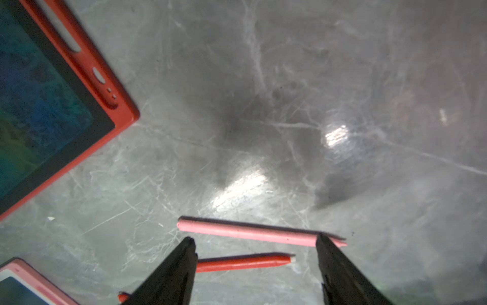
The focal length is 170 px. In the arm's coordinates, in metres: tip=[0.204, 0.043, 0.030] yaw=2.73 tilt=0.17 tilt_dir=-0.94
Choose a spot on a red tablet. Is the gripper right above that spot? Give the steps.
Red tablet: at (65, 109)
Spot straight below the gripper: (252, 213)
Gap right in the picture ≈ -0.116 m
Gap up in the picture ≈ 0.065 m
Picture right, in the arm's axes = (cos(yaw), sin(yaw)) = (cos(2.73), sin(2.73)) = (-0.916, 0.400)
Picture up, in the arm's axes = (-sin(yaw), cos(yaw)) = (-0.400, -0.916)
Move = gap right × picture right + gap up × picture up = -0.116 × (-0.916, 0.400) + 0.065 × (-0.400, -0.916) = (0.080, -0.106) m
Target = tip + move = (0.204, 0.043) + (0.080, -0.106) = (0.284, -0.063) m
Distance to move = √(0.080² + (-0.106)²) = 0.133 m
Lined up (within 0.02 m)? 0.133 ≥ 0.02, so no
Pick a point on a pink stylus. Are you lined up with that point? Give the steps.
Pink stylus: at (241, 231)
Spot straight below the gripper: (252, 213)
Gap right in the picture ≈ -0.007 m
Gap up in the picture ≈ -0.013 m
Picture right, in the arm's axes = (cos(yaw), sin(yaw)) = (cos(2.73), sin(2.73)) = (-0.916, 0.400)
Picture up, in the arm's axes = (-sin(yaw), cos(yaw)) = (-0.400, -0.916)
Move = gap right × picture right + gap up × picture up = -0.007 × (-0.916, 0.400) + (-0.013) × (-0.400, -0.916) = (0.012, 0.009) m
Target = tip + move = (0.204, 0.043) + (0.012, 0.009) = (0.216, 0.052) m
Distance to move = √(0.012² + 0.009²) = 0.015 m
Lined up (within 0.02 m)? 0.015 < 0.02, so yes
